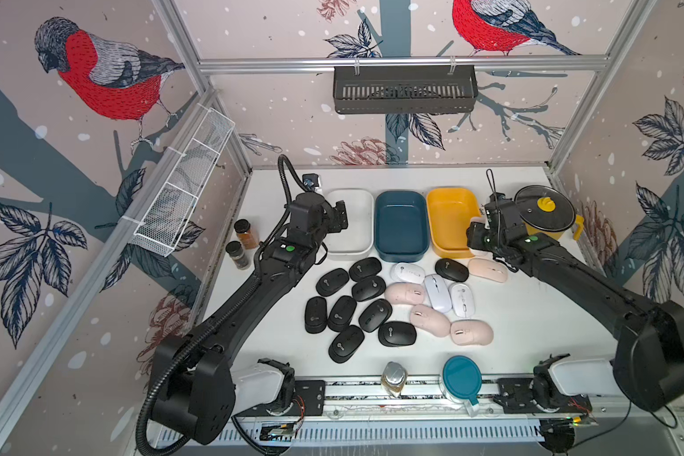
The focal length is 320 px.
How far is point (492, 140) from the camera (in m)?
1.206
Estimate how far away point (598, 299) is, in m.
0.485
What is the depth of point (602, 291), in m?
0.489
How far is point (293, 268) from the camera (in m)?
0.568
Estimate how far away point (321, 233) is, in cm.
68.5
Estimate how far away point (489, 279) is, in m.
0.928
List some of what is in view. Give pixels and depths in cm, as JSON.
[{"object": "black mouse", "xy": [369, 287], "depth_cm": 89.6}, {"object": "black mouse top", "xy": [365, 268], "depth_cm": 94.0}, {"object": "black mouse", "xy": [343, 307], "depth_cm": 87.0}, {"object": "brown spice jar", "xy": [247, 239], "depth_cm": 96.8}, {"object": "black mouse", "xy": [316, 308], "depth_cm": 86.4}, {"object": "black mouse near boxes", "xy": [446, 268], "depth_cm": 92.8}]
